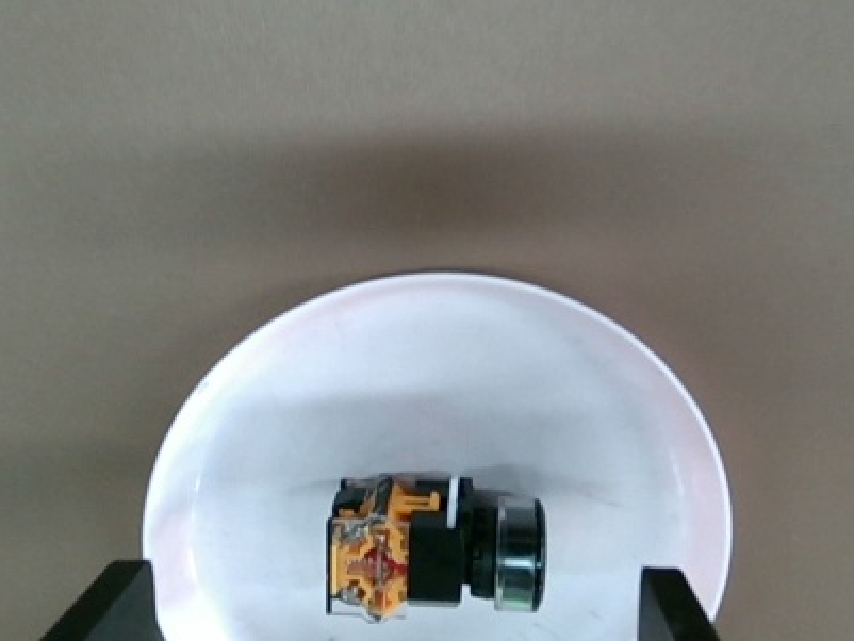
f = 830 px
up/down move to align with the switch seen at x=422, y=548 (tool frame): down 1.1 inches
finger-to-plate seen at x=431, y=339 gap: 4.0 inches
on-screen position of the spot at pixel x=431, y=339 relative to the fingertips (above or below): above
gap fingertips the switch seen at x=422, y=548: 3.3 inches
